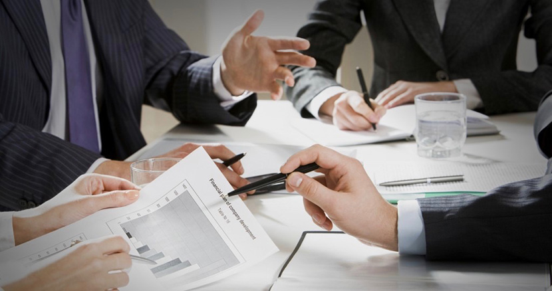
Width of the clear drinking glass at (440, 124) please.
Answer: 0.09 m
How long is the silver pen at (424, 181)?
Answer: 0.13 m
What is the distance between the camera and the clear drinking glass at (440, 124)?
Answer: 1.69 m
Can I get the width of the black ballpoint pen at (273, 179)?
Answer: 0.01 m
